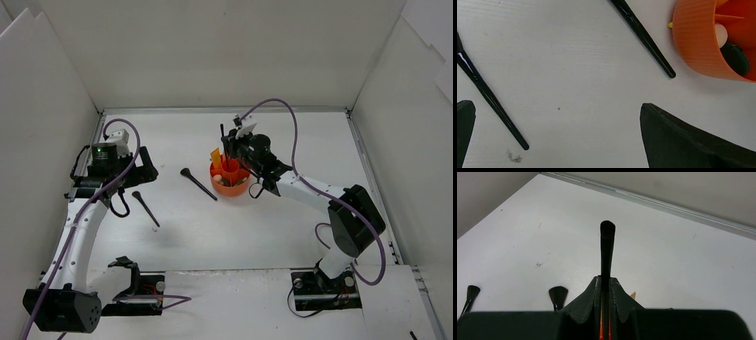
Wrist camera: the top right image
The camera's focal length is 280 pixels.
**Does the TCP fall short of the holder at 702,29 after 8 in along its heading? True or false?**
False.

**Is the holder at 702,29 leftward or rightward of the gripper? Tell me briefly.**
Easy: right.

